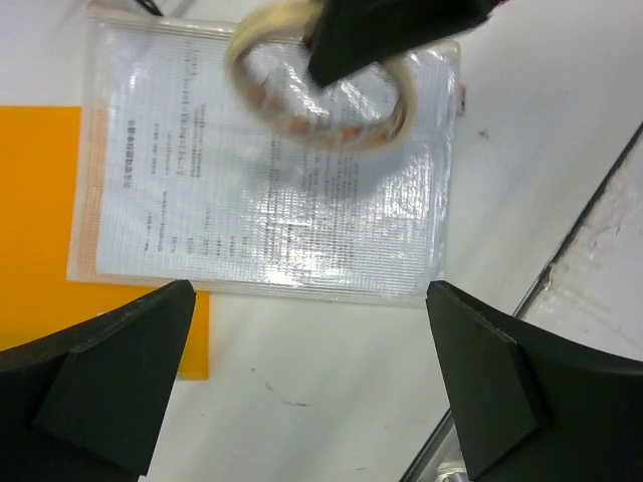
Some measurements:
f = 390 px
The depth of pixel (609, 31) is 13.8 in.
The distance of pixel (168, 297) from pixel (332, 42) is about 5.0 in.
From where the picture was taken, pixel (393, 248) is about 13.8 in away.
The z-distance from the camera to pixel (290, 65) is 13.5 in.
